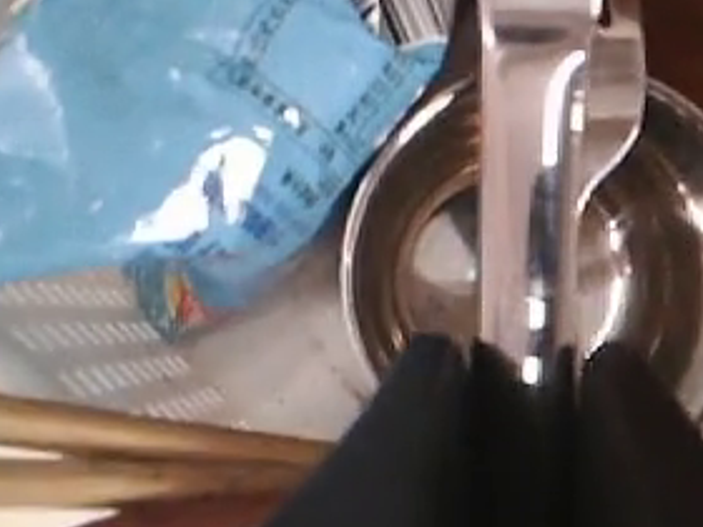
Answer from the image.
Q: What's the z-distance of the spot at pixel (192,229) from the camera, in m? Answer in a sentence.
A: The spot at pixel (192,229) sits 0.159 m from the camera.
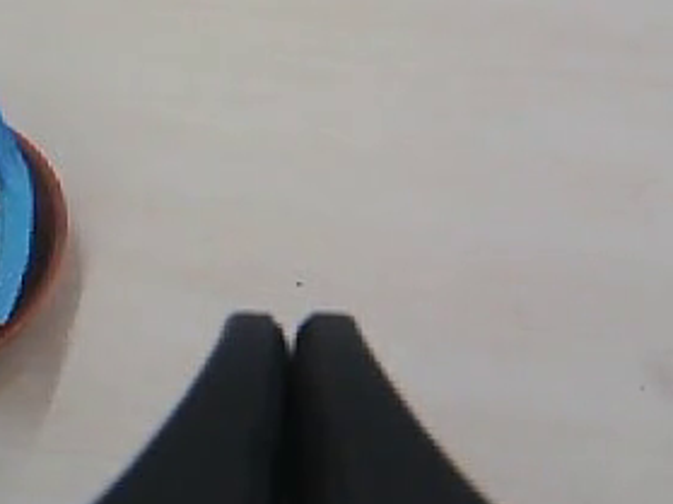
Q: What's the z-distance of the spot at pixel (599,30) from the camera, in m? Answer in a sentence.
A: The spot at pixel (599,30) sits 0.544 m from the camera.
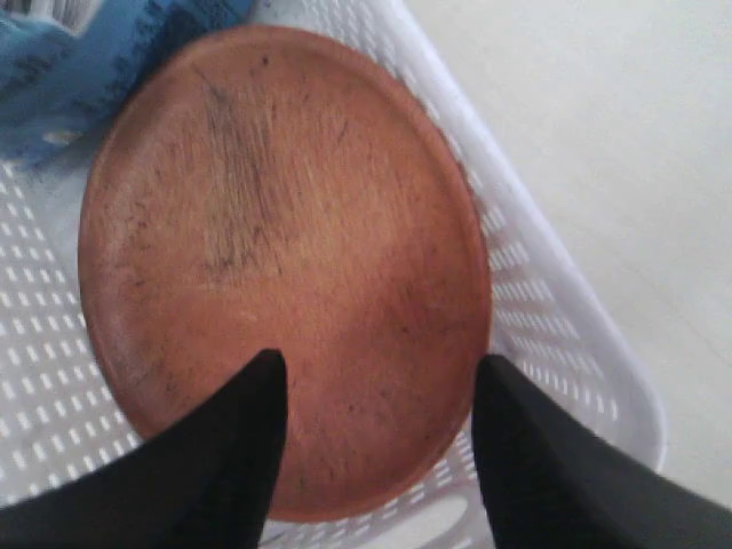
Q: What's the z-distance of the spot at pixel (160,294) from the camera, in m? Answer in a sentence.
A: The spot at pixel (160,294) sits 0.169 m from the camera.
